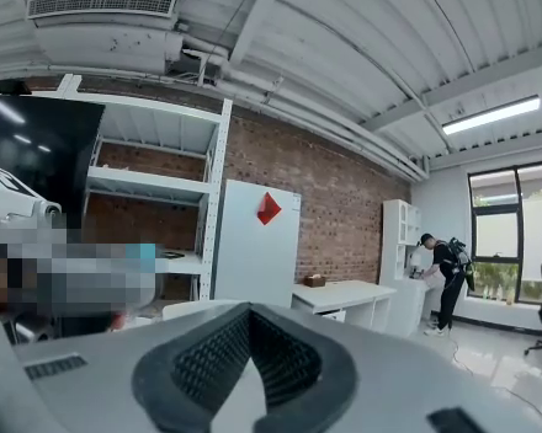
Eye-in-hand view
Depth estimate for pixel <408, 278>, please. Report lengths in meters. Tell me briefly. About 2.4 metres.
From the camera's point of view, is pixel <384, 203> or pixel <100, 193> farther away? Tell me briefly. Pixel <384, 203>.
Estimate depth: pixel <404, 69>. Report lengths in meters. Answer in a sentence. I'd say 1.4 metres.
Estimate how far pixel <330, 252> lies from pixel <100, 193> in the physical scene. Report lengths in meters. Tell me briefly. Close to 2.4 metres.
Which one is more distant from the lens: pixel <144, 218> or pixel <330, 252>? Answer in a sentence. My answer is pixel <330, 252>.
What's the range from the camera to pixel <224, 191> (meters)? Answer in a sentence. Its depth is about 1.0 metres.
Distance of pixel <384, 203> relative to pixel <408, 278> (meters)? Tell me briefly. Just about 1.2 metres.
